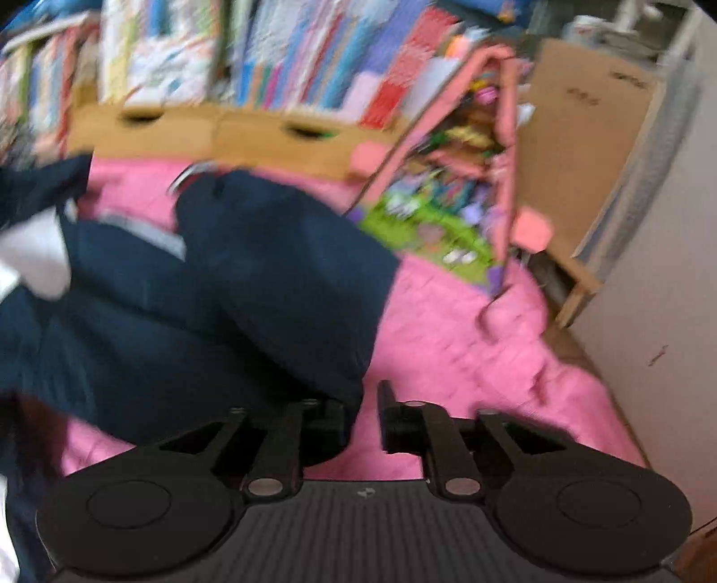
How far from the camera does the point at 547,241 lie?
293mm

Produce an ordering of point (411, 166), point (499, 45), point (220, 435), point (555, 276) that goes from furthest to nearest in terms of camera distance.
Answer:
point (555, 276) > point (411, 166) > point (499, 45) > point (220, 435)

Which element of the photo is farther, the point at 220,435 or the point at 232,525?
the point at 220,435

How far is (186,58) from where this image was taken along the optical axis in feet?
0.918

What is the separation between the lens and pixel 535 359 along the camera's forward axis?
9.98 inches

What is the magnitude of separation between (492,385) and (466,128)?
213mm

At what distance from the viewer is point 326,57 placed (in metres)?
0.350

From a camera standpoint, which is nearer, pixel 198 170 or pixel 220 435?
pixel 220 435

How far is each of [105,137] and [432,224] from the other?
1.430 feet

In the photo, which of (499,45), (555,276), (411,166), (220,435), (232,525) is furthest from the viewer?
(555,276)

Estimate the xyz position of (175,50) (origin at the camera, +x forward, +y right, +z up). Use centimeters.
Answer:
(26.9, -23.2, 31.8)

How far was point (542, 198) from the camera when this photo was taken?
34.0 cm

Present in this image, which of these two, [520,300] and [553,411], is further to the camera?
[520,300]

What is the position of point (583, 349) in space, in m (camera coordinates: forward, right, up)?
(0.314, 0.240, -0.043)

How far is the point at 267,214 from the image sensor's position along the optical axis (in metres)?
0.248

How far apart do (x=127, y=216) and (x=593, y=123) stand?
488 mm

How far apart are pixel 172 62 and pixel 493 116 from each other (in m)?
0.376

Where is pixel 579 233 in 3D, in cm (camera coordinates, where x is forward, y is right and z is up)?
(30.4, 23.2, 8.3)

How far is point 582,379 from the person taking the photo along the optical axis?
24.9 centimetres

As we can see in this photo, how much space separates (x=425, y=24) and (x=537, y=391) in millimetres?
459

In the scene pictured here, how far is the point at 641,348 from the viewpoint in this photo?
0.817 ft

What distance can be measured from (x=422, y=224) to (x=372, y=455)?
0.720 ft

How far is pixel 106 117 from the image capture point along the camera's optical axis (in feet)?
0.942
